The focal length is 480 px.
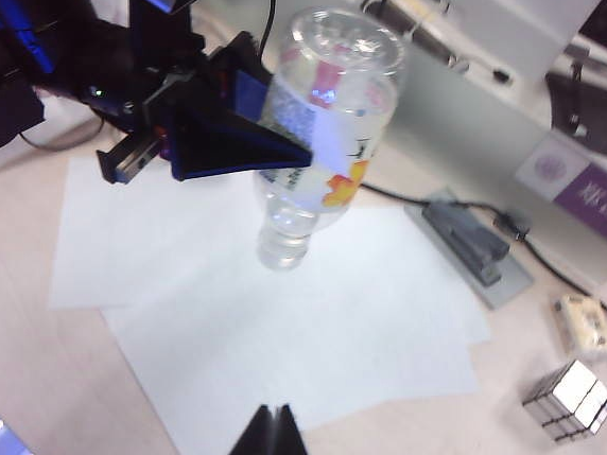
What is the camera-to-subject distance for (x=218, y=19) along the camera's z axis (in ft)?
2.75

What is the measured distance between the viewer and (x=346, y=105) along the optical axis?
0.826 feet

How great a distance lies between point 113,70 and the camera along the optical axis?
296mm

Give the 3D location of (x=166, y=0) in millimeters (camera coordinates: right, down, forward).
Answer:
(-67, -111, 239)

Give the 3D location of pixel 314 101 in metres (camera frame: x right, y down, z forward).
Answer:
(0.006, -0.067, 0.254)

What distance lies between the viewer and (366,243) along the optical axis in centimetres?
63.7

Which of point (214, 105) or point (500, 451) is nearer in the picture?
point (214, 105)

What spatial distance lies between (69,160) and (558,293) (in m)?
0.67

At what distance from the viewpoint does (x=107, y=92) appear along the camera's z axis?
0.990 ft

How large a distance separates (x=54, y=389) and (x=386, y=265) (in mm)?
391

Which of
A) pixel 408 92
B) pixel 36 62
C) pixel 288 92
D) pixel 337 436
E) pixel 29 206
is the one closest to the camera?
pixel 288 92

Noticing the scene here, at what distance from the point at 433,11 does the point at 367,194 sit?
1.033 ft

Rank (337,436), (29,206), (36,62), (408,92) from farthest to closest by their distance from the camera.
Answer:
(408,92)
(29,206)
(337,436)
(36,62)

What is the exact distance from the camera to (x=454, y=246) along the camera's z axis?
65.3 cm

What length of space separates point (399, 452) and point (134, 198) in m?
0.42

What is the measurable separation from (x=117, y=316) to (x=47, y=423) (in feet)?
0.38

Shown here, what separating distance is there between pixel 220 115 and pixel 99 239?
35.0cm

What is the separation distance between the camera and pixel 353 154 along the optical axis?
27.7 cm

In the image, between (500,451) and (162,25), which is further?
(500,451)

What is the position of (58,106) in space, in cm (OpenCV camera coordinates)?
(-31.0, -15.4, 62.4)

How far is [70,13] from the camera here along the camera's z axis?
0.29 meters

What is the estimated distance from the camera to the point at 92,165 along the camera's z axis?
617 mm

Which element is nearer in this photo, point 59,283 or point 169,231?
point 59,283
